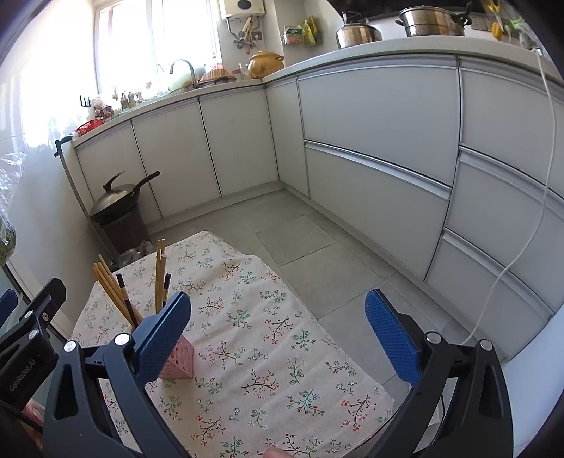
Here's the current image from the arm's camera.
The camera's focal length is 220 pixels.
- the spot at (x=200, y=153) z distance from camera: 114.7 centimetres
- lens-to-spot at (x=308, y=396) distance: 24.7 centimetres
- measured depth of the spot at (x=167, y=148): 104.5 centimetres
- which farther the spot at (x=311, y=365) vs the spot at (x=312, y=241): The spot at (x=312, y=241)
- viewer distance to the spot at (x=293, y=174): 122.8 centimetres
